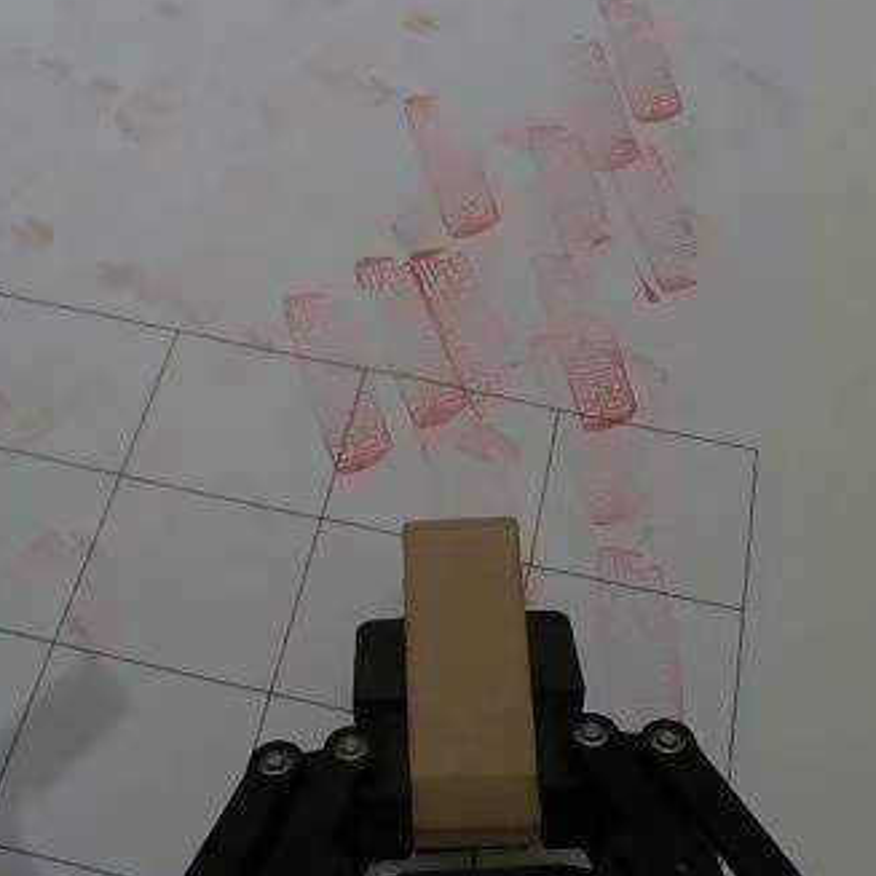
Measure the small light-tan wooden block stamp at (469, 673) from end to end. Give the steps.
Physical size ~ 4.6 cm
Endpoints: (462, 521), (477, 845)
Apparent size = sqrt((477 - 462)**2 + (845 - 521)**2) = 324 px
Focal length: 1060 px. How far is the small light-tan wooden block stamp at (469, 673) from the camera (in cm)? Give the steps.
Distance = focal length * physical size / apparent size = 1060 * 4.6 / 324 = 15.0 cm
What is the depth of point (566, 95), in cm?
21.7
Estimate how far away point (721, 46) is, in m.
0.222
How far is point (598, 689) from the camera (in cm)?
16.5
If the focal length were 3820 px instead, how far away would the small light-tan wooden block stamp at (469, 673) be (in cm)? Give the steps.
Distance = focal length * physical size / apparent size = 3820 * 4.6 / 324 = 54.2 cm
